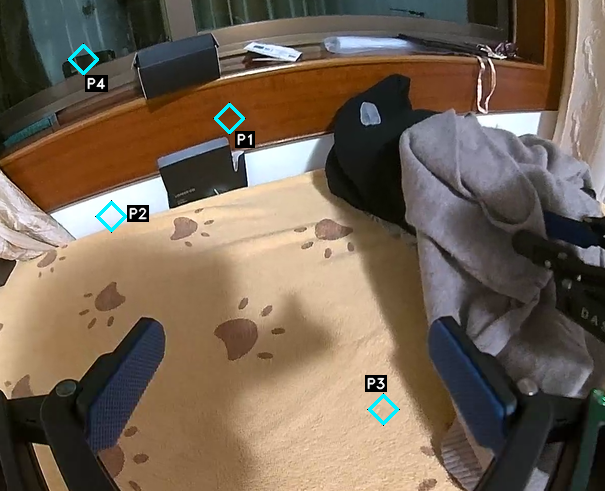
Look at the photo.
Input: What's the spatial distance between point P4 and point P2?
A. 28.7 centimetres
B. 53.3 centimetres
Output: A
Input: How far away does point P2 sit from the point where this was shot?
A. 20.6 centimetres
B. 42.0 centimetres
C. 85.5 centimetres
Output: B
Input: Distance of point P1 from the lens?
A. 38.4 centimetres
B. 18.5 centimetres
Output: A
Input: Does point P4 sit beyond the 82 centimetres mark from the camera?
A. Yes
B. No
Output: B
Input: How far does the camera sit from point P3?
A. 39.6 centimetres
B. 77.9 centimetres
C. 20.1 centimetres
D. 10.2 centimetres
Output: C
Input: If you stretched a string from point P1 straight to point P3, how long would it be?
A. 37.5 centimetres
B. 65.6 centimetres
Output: A
